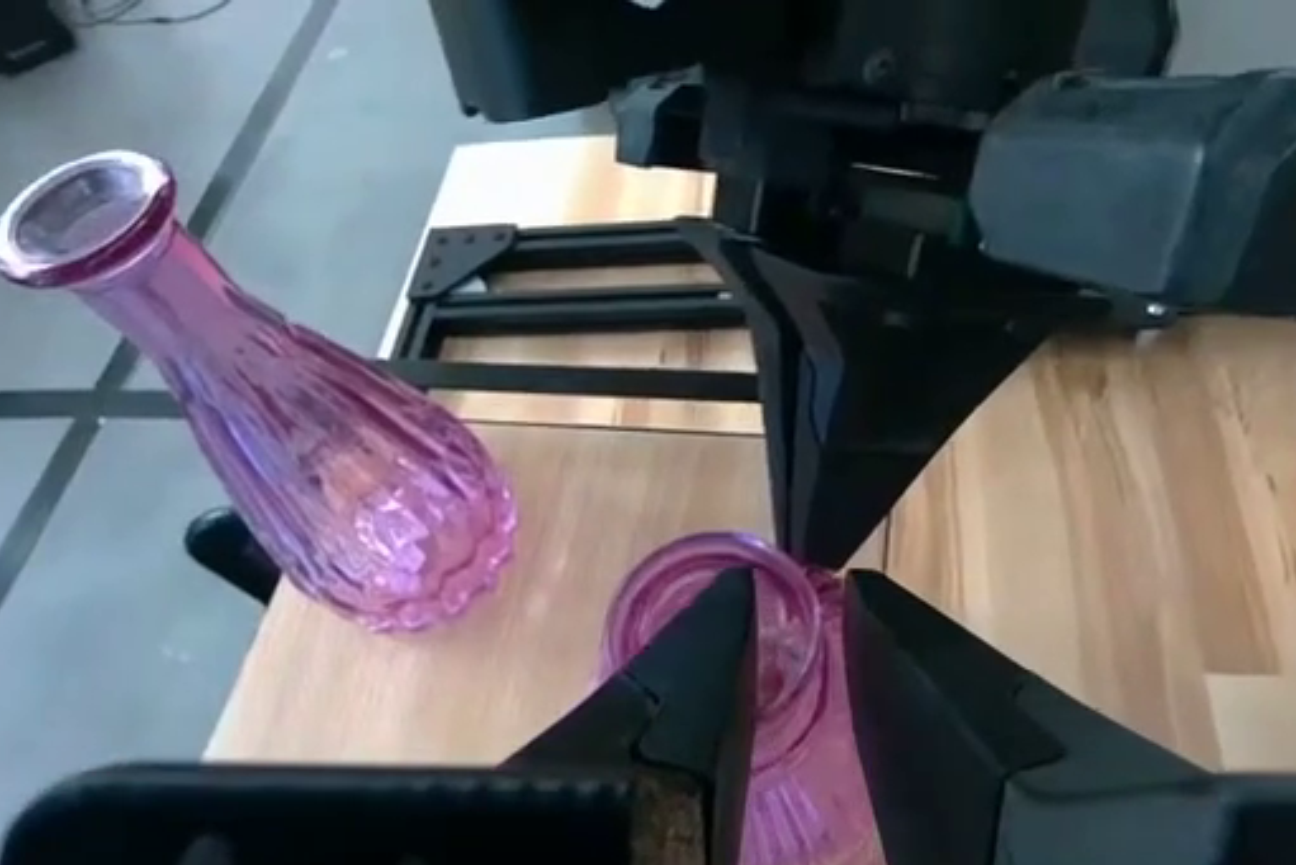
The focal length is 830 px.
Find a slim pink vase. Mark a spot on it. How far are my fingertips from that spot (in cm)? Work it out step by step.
Where the fingertips would meet: pixel (811, 607), depth: about 11.0 cm
Slim pink vase: pixel (361, 478), depth: about 21.6 cm
Ahead = object depth - fingertip depth = 21.6 - 11.0 = 10.6 cm
Right of the fingertips: about -10.9 cm
Down from the fingertips: about -1.5 cm
Straight-line distance = sqrt(ahead^2 + right^2 + down^2) = sqrt(10.6^2 + (-10.9)^2 + (-1.5)^2) = 15.3 cm
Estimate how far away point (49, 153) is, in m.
2.242
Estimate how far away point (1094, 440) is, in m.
0.422
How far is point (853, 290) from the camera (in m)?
0.134
